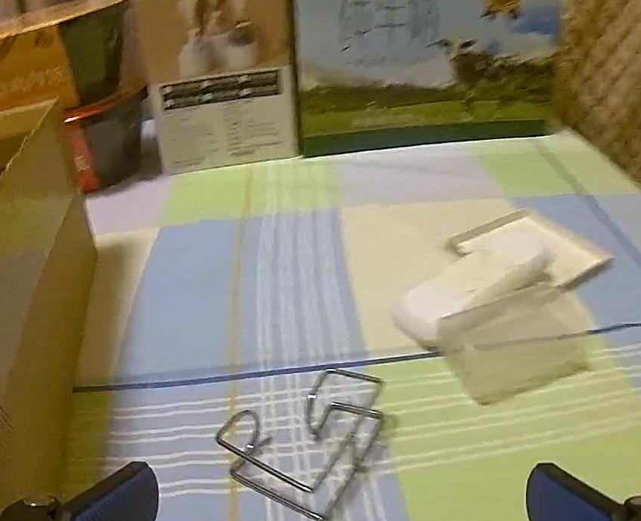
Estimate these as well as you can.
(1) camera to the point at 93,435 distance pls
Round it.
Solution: 27 cm
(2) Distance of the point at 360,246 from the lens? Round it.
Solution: 41 cm
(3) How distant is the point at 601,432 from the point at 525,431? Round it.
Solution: 4 cm
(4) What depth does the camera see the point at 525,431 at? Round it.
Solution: 26 cm
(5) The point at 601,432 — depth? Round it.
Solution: 25 cm
